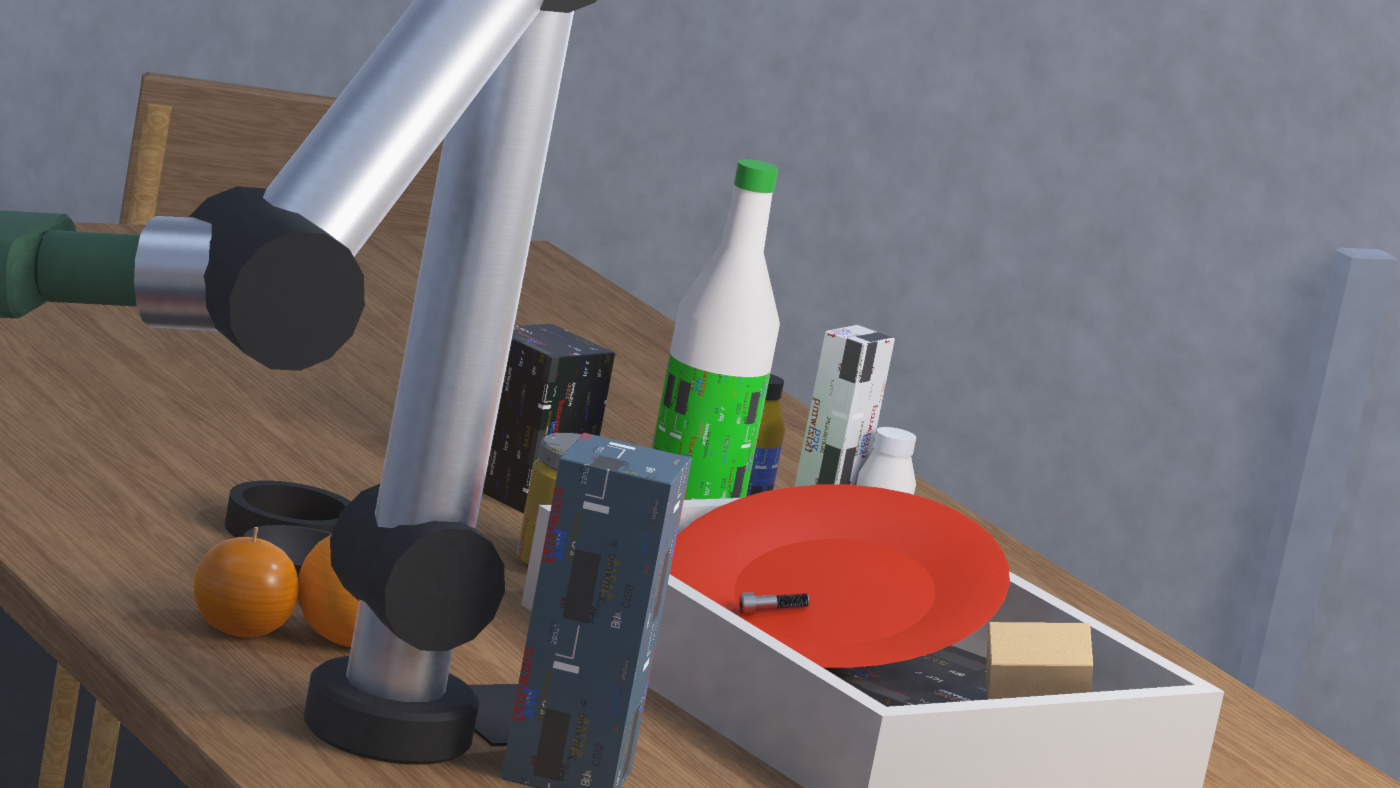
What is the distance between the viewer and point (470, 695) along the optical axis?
3.08 metres

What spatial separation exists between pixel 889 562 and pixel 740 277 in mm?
261

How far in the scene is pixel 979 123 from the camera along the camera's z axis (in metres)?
6.35

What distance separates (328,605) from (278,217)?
52.8 cm

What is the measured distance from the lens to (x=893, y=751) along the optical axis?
121.20 inches

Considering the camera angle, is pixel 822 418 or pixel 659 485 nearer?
pixel 659 485

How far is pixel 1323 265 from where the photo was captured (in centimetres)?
610.0

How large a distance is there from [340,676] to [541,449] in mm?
424

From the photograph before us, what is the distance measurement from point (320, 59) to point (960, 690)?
12.518 feet

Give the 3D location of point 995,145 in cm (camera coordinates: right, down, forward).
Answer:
(39.3, -33.0, 634.2)

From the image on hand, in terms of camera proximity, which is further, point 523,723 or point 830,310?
point 830,310

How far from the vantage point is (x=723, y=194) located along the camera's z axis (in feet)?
21.61

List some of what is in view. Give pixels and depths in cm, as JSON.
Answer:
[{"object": "bolt", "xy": [770, 602], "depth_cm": 330.9}, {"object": "box", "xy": [1038, 659], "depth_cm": 319.5}]

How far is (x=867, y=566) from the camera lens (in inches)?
132.58

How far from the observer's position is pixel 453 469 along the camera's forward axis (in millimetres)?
3001

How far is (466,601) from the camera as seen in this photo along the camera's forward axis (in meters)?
3.02

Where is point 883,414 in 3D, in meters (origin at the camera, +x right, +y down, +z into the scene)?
(0.250, 0.028, 6.491)

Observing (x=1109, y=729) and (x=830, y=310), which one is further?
(x=830, y=310)
